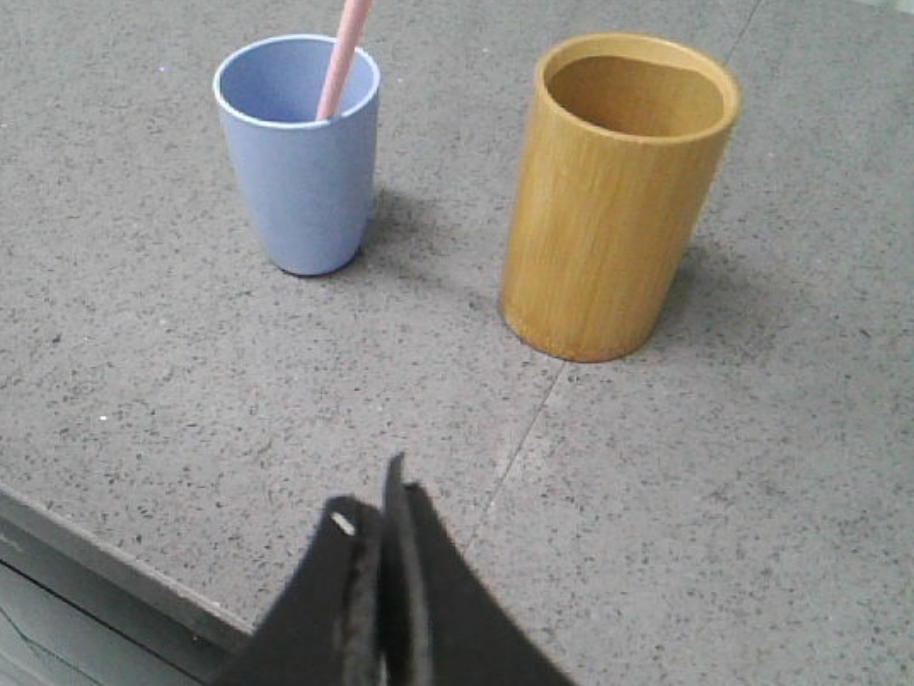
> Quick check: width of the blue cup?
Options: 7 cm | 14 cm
7 cm
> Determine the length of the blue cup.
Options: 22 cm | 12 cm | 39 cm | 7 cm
12 cm
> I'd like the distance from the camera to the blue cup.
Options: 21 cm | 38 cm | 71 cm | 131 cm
38 cm
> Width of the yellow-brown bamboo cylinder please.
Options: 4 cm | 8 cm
8 cm
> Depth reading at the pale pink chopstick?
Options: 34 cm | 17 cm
34 cm
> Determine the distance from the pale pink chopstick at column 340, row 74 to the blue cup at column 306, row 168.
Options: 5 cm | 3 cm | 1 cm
5 cm
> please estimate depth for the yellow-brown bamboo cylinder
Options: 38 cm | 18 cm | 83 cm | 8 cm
38 cm
